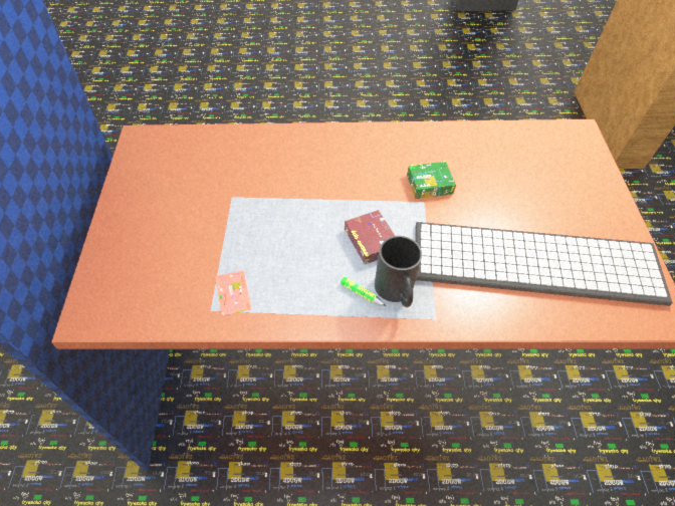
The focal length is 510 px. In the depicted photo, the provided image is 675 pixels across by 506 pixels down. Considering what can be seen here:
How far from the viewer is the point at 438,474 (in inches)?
61.06

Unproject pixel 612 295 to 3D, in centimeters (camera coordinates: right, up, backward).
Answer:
(47.2, -7.4, -91.8)

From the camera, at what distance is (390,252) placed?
90.3 centimetres

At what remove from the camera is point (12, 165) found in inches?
33.02

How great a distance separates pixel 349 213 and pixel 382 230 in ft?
0.303

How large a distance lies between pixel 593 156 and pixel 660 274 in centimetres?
31.6

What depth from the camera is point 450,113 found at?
2.525m

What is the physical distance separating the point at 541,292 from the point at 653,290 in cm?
18.5

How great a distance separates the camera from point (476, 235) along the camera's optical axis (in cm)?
98.4

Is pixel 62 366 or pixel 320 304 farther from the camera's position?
pixel 62 366

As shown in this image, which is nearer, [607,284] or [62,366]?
[607,284]

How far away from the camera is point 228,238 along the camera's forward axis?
986mm

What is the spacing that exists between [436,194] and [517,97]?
1816 millimetres

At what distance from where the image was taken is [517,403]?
1689mm

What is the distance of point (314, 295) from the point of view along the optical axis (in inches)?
36.05

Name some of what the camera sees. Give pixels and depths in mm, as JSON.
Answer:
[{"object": "card", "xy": [233, 293], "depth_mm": 912}, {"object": "keyboard", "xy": [541, 263], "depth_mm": 950}, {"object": "box", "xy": [368, 234], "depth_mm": 966}, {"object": "mug", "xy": [398, 278], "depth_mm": 851}]

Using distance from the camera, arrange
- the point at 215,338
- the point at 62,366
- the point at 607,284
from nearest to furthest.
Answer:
the point at 215,338, the point at 607,284, the point at 62,366

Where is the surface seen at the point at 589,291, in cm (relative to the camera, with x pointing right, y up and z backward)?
(43.5, -6.7, -92.1)
